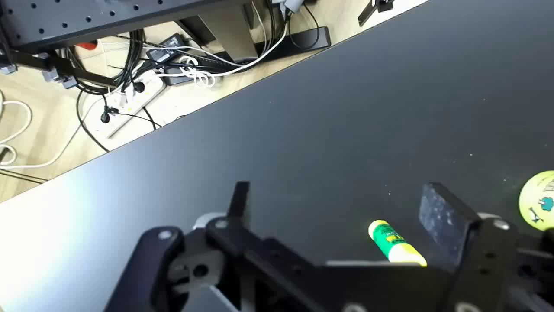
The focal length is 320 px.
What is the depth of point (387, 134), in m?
0.430
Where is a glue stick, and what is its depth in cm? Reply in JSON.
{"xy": [396, 242], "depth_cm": 36.4}
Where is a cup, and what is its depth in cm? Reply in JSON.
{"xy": [539, 201], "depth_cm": 41.3}
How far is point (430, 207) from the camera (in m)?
0.152
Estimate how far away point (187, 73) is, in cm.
134.2
